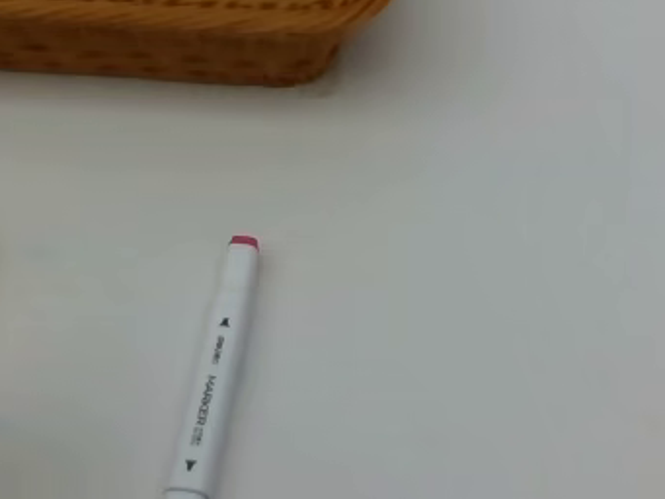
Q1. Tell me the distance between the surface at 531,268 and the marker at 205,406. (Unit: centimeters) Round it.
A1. About 15 centimeters

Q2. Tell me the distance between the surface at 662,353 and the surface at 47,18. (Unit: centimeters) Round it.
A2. About 28 centimeters

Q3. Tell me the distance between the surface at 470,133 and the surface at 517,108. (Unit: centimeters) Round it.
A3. About 3 centimeters

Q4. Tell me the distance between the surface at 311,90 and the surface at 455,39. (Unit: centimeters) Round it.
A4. About 8 centimeters

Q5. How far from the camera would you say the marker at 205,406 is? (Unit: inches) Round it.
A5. About 17 inches

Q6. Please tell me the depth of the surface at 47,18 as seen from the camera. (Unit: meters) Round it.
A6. About 0.49 meters

